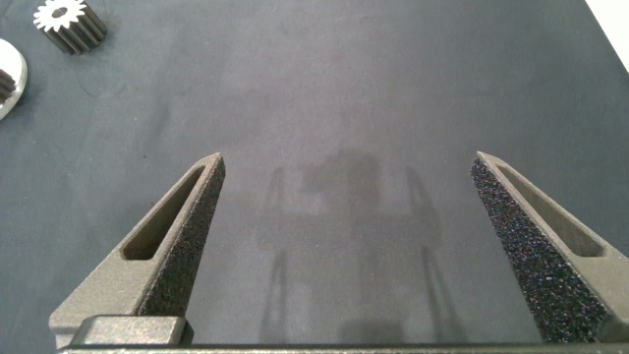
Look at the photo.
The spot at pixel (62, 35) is 2.4 centimetres above the table.
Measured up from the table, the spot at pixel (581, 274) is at 15.1 centimetres.
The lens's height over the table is 23.1 centimetres.
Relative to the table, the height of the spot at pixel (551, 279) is 14.2 centimetres.
